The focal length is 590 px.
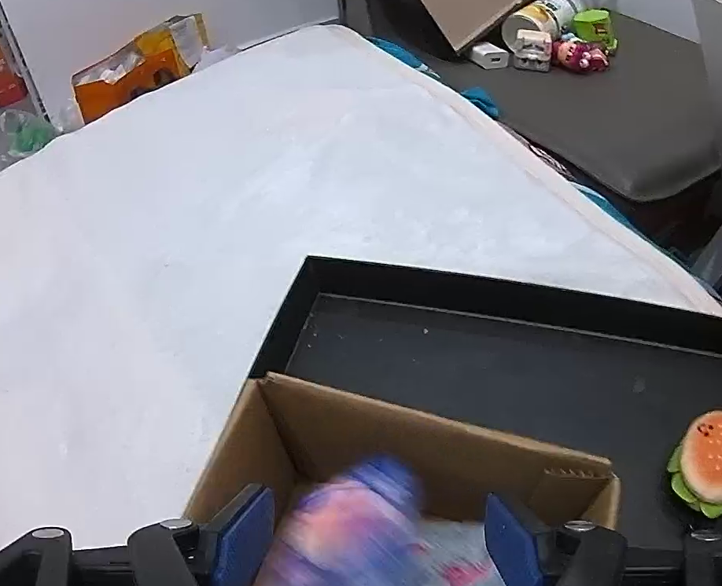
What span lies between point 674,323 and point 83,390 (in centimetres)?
38.6

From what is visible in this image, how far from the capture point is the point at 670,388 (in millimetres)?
314

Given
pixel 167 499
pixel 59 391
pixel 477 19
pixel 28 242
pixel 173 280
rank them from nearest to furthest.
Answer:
pixel 167 499
pixel 59 391
pixel 173 280
pixel 28 242
pixel 477 19

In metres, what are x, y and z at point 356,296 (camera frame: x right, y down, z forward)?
(-0.003, 0.002, 0.386)

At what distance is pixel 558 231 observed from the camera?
1.343 ft

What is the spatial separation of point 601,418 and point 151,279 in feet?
1.090

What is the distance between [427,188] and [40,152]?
0.458 m

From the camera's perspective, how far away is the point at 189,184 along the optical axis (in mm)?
504

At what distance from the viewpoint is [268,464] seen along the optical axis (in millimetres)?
259

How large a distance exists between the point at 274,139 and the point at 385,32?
0.272m

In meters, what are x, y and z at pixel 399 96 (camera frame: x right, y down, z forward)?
(0.036, -0.194, 0.551)

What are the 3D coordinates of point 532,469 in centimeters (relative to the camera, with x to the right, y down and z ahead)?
(6.6, 6.6, 20.9)

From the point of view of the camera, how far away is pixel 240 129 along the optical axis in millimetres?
553

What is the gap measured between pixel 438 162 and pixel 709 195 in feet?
1.024

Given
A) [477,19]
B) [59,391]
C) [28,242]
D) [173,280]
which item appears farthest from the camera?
[477,19]

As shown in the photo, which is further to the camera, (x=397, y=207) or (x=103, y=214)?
(x=103, y=214)

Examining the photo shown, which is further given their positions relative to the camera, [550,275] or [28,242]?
[28,242]

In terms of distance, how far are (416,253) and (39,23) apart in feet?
4.371

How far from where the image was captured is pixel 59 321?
41.4 cm

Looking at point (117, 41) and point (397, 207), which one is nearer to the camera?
point (397, 207)

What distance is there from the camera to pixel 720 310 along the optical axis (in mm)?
336

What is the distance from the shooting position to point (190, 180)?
509 mm

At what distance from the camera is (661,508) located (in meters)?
0.269
